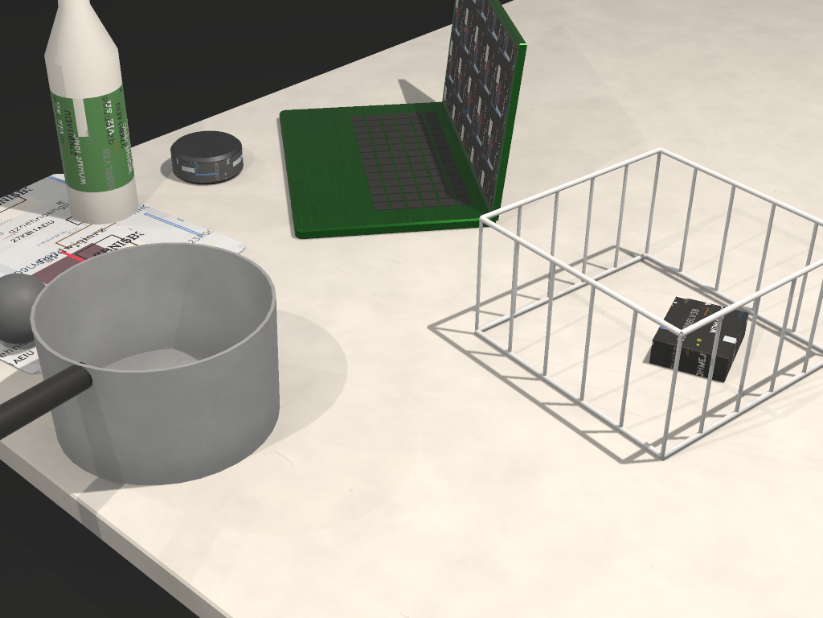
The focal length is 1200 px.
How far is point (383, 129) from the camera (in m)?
1.534
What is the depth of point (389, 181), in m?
1.407
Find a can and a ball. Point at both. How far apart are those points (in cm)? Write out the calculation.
Can: pixel (206, 157), depth ~ 140.8 cm
Ball: pixel (18, 306), depth ~ 109.8 cm
Gap in the image plane ~ 21.3 cm
Depth gap = 140.8 - 109.8 = 31.0 cm
Total distance = sqrt(gap in the image plane**2 + depth gap**2) = sqrt(21.3**2 + 31.0**2) = 37.6 cm
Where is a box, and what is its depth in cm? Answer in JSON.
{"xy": [699, 339], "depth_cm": 110.8}
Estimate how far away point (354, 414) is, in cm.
105.4
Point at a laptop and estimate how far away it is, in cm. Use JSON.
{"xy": [413, 143], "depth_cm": 149.5}
